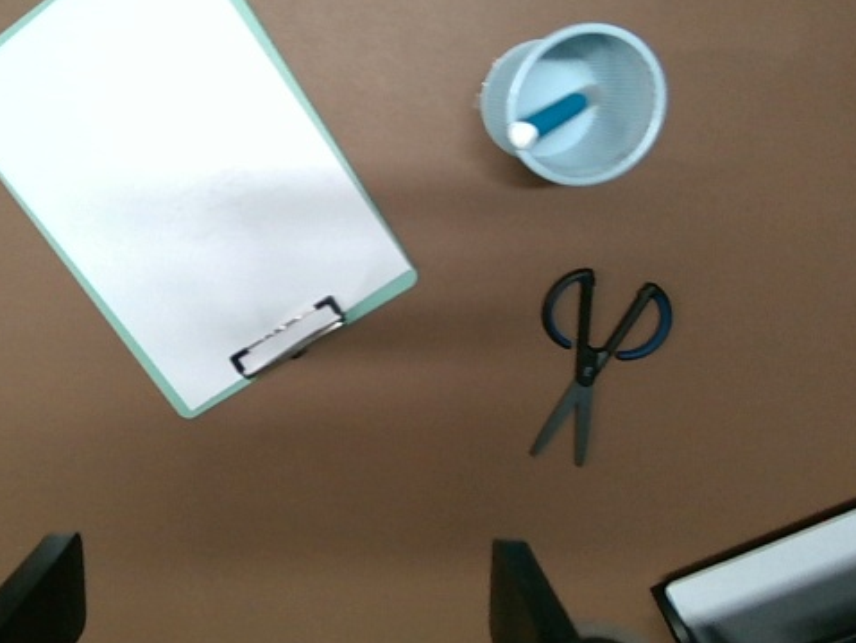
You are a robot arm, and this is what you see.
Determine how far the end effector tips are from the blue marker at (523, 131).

The blue marker at (523, 131) lies roughly 11.4 inches from the fingertips.

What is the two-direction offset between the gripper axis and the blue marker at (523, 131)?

To center the blue marker at (523, 131) on the tool axis, the gripper moves 4.5 inches to the right and 5.1 inches up.

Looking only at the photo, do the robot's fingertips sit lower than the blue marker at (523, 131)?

Yes.

